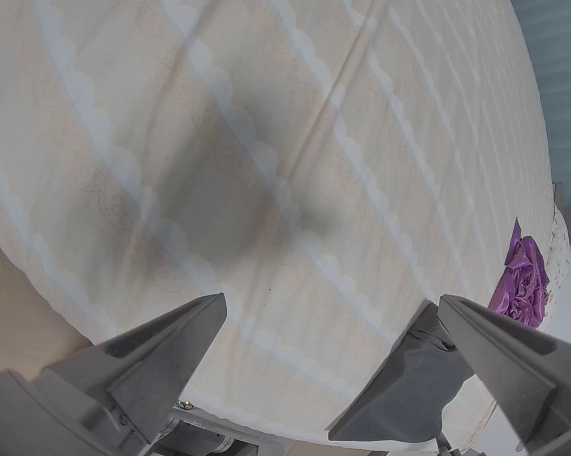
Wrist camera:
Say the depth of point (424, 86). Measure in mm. About 199 mm
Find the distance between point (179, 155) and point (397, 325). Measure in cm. About 27.2 cm
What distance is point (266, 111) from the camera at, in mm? About 143 mm
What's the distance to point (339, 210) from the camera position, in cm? About 18.3 cm
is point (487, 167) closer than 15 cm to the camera No
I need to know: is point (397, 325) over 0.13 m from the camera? Yes
